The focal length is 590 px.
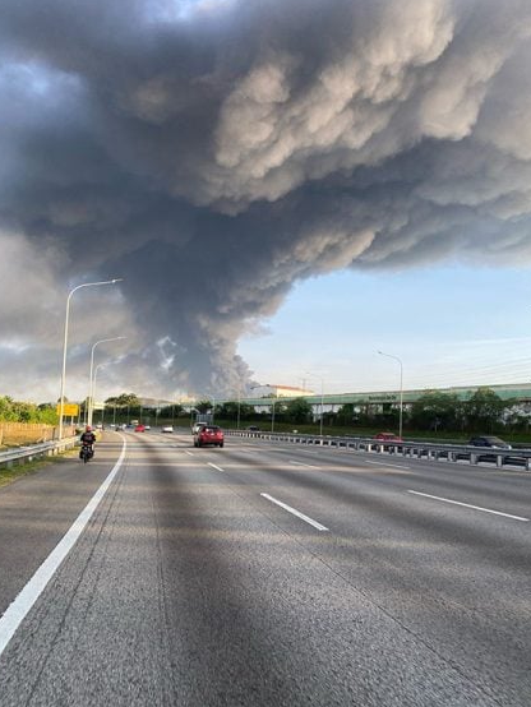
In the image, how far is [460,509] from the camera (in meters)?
11.4

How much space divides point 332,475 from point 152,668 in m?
15.6

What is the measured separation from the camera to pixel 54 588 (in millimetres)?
5461

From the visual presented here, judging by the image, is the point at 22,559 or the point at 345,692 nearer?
the point at 345,692

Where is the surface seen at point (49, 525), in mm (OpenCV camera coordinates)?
(-3308, 2640, 9003)

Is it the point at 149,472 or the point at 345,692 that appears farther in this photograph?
the point at 149,472

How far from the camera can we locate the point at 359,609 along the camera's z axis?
4.92 meters

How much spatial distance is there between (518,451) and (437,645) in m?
24.5

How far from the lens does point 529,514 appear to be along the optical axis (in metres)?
11.0

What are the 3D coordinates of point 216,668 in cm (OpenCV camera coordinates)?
(-31, 199, 369)

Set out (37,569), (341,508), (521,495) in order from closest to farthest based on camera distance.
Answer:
(37,569)
(341,508)
(521,495)

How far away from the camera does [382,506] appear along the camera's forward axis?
1162cm

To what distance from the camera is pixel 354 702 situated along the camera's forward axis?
10.7 ft

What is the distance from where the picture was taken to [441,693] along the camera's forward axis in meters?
3.35

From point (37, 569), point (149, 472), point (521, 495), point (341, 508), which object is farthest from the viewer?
point (149, 472)

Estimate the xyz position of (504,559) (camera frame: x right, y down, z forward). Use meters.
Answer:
(2.87, 2.48, 6.99)

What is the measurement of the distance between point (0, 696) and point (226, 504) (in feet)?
27.2

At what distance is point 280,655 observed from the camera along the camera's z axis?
3.90 m

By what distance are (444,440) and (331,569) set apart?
62.7m

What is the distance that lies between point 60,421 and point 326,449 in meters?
18.7

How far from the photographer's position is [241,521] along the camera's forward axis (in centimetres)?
952

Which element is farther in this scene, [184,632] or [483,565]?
[483,565]

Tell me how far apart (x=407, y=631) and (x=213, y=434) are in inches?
1490
